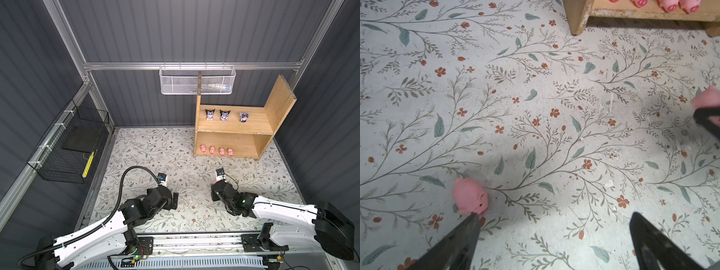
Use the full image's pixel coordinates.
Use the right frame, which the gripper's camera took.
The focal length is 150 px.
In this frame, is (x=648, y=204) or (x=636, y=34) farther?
(x=636, y=34)

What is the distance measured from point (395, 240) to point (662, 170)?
383 millimetres

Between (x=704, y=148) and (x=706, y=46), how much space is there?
0.278 metres

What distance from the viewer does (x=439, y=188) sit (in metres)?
0.213

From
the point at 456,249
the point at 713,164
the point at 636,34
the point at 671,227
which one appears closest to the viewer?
the point at 456,249

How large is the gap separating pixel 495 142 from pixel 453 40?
0.198m

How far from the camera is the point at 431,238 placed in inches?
7.70

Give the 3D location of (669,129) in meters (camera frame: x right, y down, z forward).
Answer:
(0.248, -0.010, 0.266)

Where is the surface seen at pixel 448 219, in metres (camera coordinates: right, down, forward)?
(-0.113, 0.099, 0.203)

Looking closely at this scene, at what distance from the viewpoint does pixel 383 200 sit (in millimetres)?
206

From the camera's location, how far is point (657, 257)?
6.5 centimetres

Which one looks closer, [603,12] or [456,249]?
[456,249]

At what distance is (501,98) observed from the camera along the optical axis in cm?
26.1

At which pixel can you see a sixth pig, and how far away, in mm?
(470,198), 188 mm

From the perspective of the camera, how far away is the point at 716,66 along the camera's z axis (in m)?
0.329

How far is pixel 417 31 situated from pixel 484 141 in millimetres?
227

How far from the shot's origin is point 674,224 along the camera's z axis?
21.5 centimetres

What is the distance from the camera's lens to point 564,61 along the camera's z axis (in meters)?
0.295
